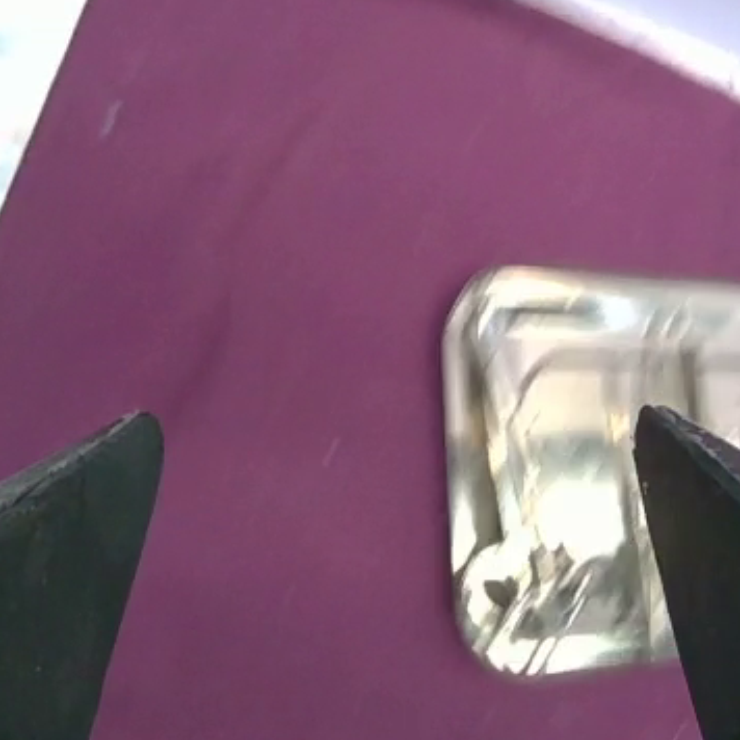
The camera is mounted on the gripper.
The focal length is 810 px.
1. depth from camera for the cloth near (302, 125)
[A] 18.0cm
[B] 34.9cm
B
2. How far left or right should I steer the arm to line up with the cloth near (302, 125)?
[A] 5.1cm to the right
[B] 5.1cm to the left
B
